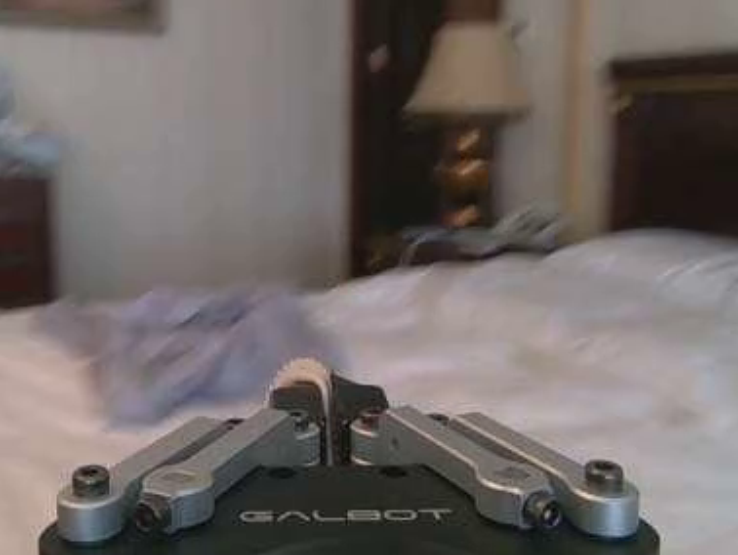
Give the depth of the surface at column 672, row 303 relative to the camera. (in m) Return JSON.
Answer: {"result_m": 1.57}
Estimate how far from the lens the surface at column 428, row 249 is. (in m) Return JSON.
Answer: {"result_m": 2.57}
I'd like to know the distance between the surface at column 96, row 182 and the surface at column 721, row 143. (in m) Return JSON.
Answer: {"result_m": 2.48}
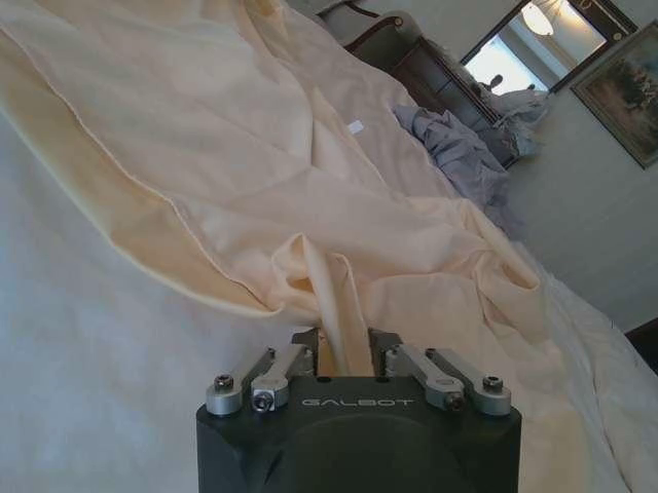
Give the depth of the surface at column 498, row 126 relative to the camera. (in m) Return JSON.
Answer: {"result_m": 2.81}
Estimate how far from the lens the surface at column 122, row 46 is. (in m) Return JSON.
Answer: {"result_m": 0.30}
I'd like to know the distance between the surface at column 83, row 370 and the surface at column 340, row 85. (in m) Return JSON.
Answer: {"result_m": 0.70}
